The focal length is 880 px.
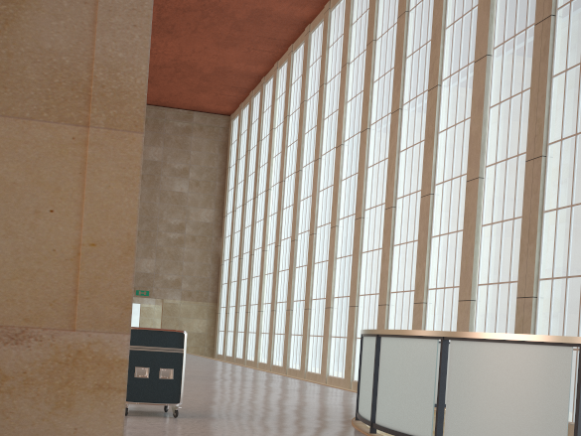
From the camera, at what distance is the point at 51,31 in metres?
9.14

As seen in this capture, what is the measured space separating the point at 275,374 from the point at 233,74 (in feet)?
83.0

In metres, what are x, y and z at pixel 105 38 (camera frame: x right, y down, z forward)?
(-1.87, -1.80, 9.24)

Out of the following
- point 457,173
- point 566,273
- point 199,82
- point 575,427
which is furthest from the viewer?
point 199,82

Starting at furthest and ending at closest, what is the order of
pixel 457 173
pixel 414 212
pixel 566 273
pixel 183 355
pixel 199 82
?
pixel 199 82, pixel 414 212, pixel 457 173, pixel 566 273, pixel 183 355

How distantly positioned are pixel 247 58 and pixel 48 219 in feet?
144

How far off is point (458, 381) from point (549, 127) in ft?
39.3

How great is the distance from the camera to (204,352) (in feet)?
207

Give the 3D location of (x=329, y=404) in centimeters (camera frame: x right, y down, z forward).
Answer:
(92, 444, 2060)

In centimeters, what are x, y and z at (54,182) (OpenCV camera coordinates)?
(-237, -35, 897)

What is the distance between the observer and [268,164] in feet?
170

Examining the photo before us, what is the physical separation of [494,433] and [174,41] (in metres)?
41.7

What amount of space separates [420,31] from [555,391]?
73.9 feet

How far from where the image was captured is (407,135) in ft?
103

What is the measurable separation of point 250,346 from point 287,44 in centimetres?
1740

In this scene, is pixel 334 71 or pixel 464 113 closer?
pixel 464 113

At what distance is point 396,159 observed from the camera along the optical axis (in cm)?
3183

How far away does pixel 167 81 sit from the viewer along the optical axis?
190 feet

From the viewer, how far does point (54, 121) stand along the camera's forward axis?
9038 millimetres

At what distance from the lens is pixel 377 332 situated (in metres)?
14.5

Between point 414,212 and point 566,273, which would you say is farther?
point 414,212

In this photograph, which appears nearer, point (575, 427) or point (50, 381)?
point (50, 381)

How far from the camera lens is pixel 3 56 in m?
8.99
